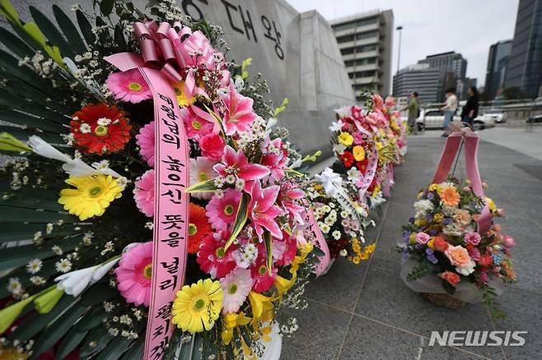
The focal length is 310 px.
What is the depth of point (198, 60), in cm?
83.2
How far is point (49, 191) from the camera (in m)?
0.640
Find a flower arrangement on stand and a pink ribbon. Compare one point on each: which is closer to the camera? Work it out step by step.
Flower arrangement on stand: pixel (457, 238), depth ≈ 122.8 cm
Pink ribbon: pixel (469, 167), depth ≈ 135.5 cm
Compare the depths: 122.8 < 135.5
Closer: flower arrangement on stand
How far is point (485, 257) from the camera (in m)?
1.160
